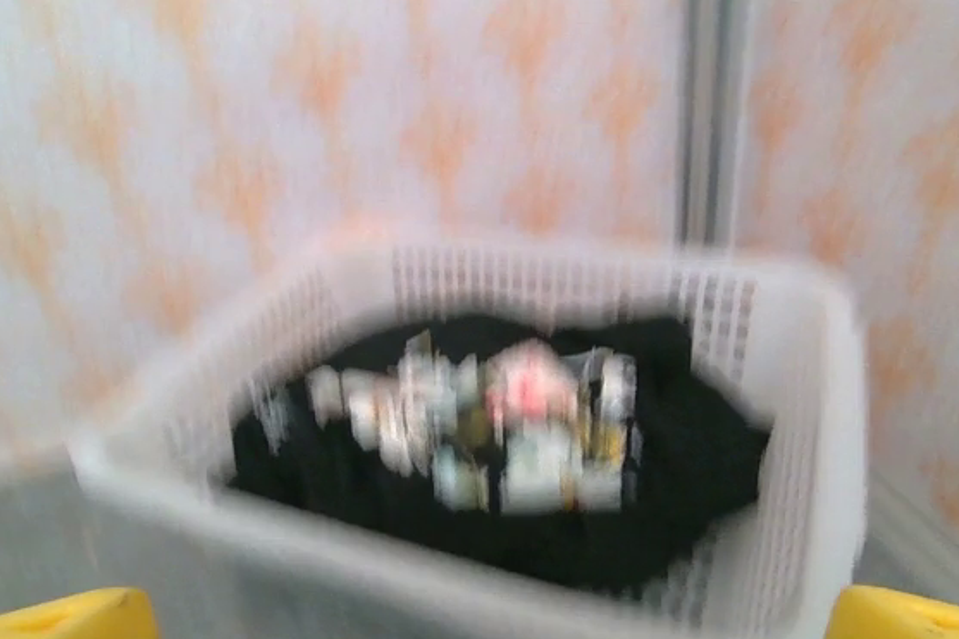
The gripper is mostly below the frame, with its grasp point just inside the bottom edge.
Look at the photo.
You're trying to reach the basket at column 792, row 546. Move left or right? right
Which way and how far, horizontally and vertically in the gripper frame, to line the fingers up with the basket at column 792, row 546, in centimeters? 11.6 centimeters right / 10.3 centimeters down
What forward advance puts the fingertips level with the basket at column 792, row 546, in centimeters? 13.3 centimeters
